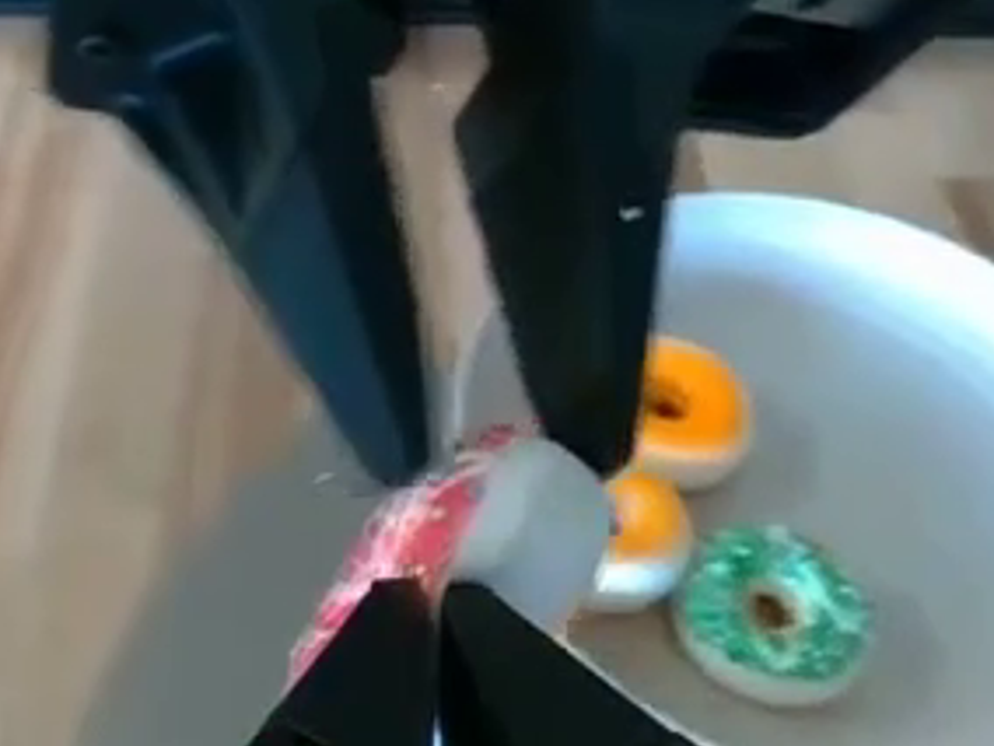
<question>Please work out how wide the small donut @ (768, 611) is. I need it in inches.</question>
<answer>approx. 1.8 inches</answer>
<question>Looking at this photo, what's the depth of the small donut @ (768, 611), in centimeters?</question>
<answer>approx. 28.9 centimeters</answer>
